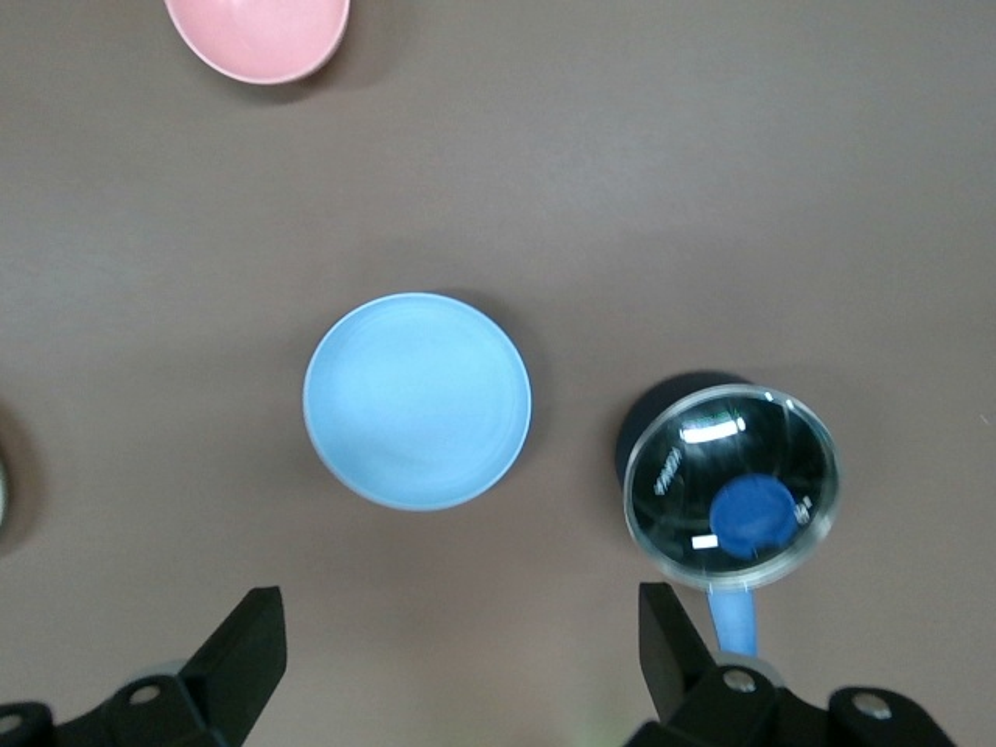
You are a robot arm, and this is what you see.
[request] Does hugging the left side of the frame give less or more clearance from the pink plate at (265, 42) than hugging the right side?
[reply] less
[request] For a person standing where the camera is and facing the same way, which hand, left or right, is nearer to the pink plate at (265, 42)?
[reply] left
